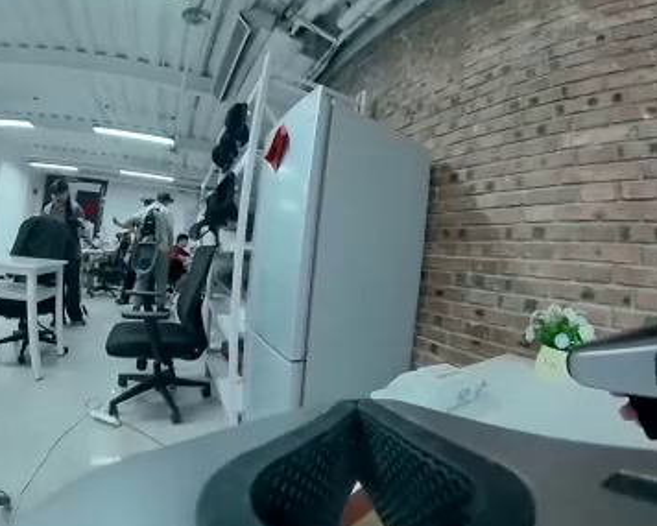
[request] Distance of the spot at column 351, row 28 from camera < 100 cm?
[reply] No
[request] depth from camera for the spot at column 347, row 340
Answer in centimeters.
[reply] 89
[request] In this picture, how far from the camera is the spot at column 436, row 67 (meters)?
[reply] 1.13
